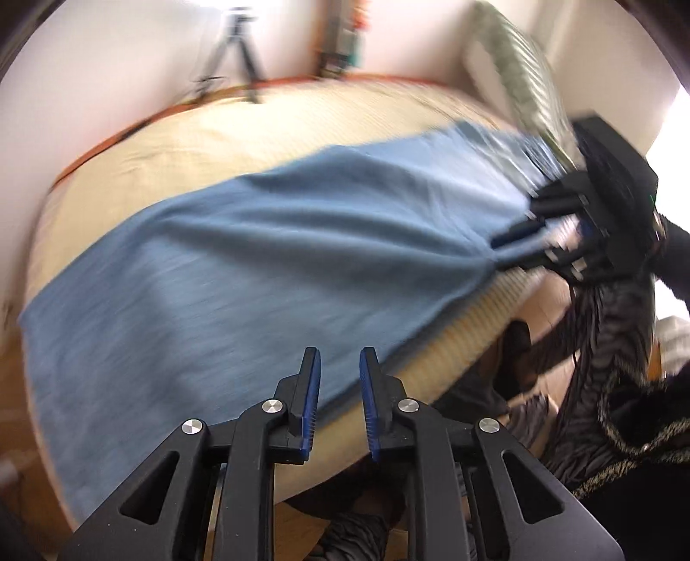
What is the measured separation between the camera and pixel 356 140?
320 millimetres

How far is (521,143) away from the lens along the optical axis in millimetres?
413

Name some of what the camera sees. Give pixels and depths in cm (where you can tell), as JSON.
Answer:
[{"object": "striped yellow bed", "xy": [216, 130], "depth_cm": 30.3}, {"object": "patterned pillow", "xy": [518, 86]}]

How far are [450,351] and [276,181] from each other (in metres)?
0.21

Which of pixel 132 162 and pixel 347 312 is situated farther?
pixel 132 162

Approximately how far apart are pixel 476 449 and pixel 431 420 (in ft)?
0.06

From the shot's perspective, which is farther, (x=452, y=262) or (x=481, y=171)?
(x=481, y=171)

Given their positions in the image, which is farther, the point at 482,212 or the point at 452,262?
the point at 482,212

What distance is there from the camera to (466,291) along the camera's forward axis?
8.17 inches

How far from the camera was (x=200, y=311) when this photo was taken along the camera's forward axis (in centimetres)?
17.3

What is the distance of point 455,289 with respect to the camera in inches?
8.11

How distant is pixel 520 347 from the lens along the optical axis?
475 millimetres

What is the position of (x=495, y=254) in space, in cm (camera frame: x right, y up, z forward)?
(15.1, 3.0, 22.7)

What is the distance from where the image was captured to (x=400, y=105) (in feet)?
1.42

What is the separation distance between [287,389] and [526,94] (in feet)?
3.26

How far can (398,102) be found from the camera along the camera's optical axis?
0.44 metres

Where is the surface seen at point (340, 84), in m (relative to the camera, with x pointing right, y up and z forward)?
(0.000, 0.440, 0.458)

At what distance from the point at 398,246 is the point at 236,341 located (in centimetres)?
14.7
